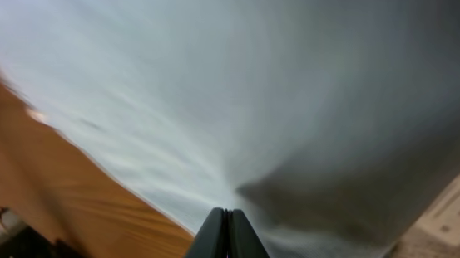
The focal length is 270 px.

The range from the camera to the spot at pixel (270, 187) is 0.126 m.
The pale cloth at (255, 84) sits 0.112 m from the camera.
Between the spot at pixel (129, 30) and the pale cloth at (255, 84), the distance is 0.078 m.
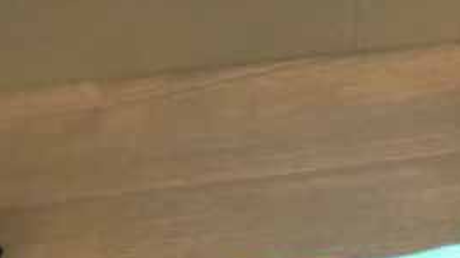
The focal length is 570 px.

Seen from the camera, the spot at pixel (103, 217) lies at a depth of 0.514 m.
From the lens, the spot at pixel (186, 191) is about 0.524 m away.
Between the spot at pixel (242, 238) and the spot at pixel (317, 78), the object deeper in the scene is the spot at pixel (317, 78).
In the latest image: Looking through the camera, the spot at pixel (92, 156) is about 0.567 m away.
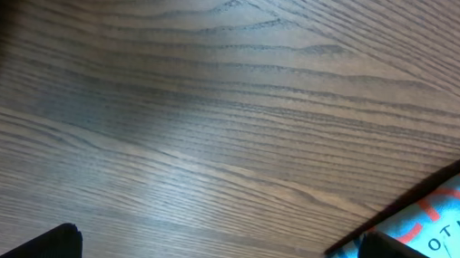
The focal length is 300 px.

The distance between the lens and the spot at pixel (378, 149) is 0.262 m.
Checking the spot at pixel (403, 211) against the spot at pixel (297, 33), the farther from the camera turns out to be the spot at pixel (403, 211).
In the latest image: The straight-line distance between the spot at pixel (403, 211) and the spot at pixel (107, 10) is 0.305 m.
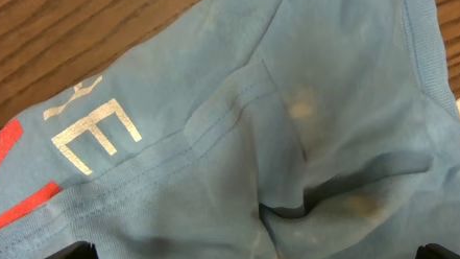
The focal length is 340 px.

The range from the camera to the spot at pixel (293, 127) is 0.158 m.
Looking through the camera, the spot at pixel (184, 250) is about 0.158 m away.
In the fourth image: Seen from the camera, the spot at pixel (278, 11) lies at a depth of 0.149 m.
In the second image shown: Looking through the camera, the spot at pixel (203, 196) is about 0.518 m away.
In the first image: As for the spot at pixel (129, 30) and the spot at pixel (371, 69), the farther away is the spot at pixel (129, 30).
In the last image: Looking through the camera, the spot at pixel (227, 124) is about 0.152 m away.
